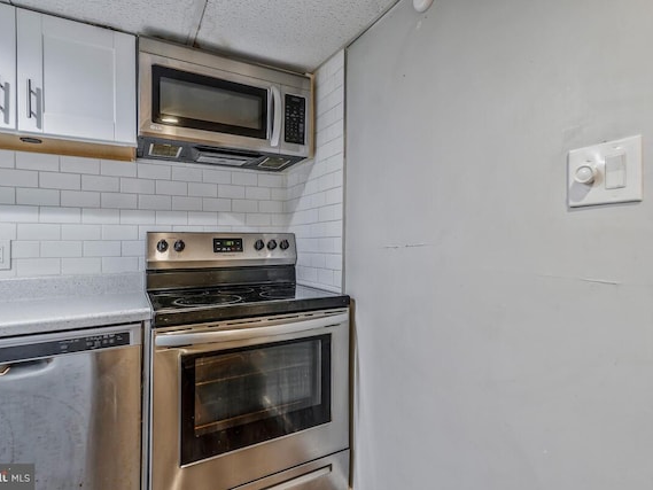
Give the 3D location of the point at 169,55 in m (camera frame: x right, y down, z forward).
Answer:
(-0.67, -0.80, 1.55)

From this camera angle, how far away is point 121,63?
1.51 metres

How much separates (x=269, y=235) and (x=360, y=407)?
1.01 meters

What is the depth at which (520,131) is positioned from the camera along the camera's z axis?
95 centimetres

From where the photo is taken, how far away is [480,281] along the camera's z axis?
1.06 metres

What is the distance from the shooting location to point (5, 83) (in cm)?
133

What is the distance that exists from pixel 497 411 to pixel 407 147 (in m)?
0.88

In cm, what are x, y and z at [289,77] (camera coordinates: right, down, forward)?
(-18, -83, 181)

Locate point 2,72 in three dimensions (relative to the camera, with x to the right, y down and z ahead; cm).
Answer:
(-118, -63, 132)

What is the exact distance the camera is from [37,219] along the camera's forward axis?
1.64 meters

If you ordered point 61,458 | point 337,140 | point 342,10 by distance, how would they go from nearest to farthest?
point 61,458
point 342,10
point 337,140

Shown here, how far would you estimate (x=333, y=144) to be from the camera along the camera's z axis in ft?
5.76

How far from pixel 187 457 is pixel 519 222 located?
4.33 feet

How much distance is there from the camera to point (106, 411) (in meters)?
1.24

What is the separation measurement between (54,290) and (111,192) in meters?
0.52

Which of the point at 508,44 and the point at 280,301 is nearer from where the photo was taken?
the point at 508,44

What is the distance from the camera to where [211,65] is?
5.34 feet

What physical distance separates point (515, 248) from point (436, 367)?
1.57 feet

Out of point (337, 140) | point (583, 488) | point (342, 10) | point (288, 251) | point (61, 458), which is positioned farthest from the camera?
point (288, 251)

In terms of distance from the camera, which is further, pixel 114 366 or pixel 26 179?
pixel 26 179

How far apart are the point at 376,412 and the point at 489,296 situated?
2.44 feet

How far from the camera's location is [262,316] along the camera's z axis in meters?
1.41

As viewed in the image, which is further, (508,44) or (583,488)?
(508,44)
